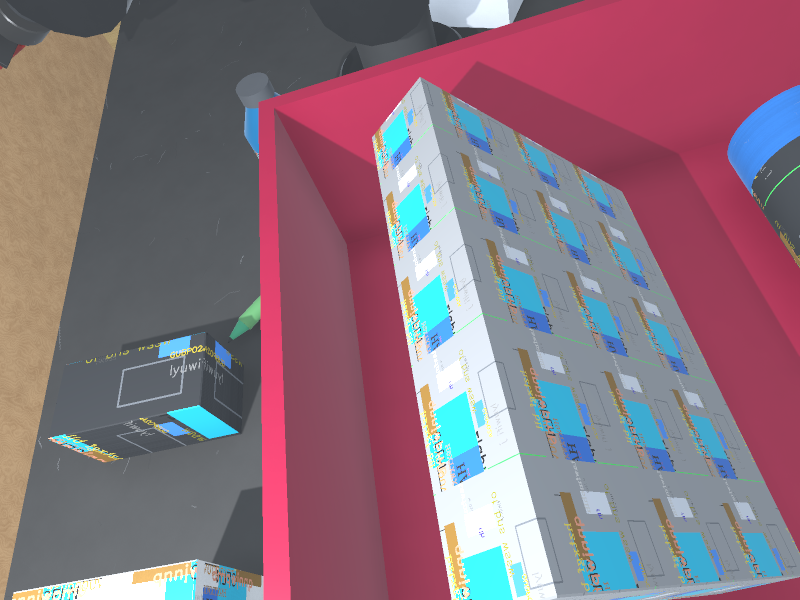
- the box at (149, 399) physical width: 3.5 inches
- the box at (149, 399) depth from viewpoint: 17.1 inches
